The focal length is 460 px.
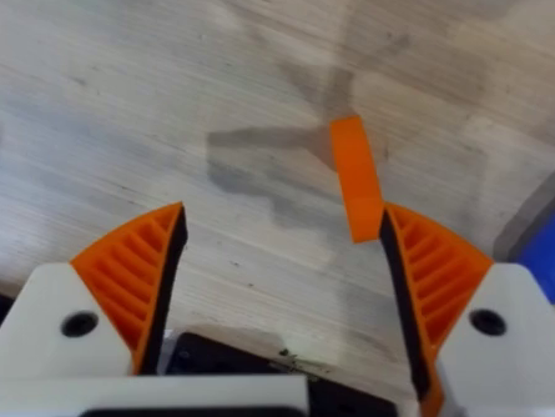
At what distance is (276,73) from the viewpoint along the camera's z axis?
285mm

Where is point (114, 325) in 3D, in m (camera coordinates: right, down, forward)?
(-0.042, 0.030, 0.118)

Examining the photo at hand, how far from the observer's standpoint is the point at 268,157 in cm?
31.0

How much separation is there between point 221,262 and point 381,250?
0.394ft

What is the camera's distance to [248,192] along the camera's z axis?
1.057 feet

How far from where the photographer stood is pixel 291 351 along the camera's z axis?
1.261 feet

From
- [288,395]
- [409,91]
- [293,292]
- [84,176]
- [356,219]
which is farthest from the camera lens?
[293,292]

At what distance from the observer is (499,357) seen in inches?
4.27

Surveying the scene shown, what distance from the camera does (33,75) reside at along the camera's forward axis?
0.959 feet

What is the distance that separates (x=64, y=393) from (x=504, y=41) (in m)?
0.288

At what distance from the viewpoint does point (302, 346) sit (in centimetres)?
38.2

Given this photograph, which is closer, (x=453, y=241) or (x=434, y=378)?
(x=434, y=378)

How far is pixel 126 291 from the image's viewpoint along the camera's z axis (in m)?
0.129

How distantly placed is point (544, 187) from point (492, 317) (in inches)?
9.16

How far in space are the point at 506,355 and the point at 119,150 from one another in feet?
0.890

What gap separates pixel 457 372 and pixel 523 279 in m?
0.042

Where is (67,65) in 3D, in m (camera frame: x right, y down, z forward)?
(-0.134, -0.091, 0.288)

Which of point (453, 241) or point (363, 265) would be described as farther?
point (363, 265)

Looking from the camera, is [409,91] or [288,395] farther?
[409,91]

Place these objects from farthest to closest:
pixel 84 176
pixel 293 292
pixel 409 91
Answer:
pixel 293 292 → pixel 84 176 → pixel 409 91

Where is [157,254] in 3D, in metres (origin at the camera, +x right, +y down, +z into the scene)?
(-0.039, 0.015, 0.149)

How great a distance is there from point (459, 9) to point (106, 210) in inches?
10.56

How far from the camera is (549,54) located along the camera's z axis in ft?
0.900
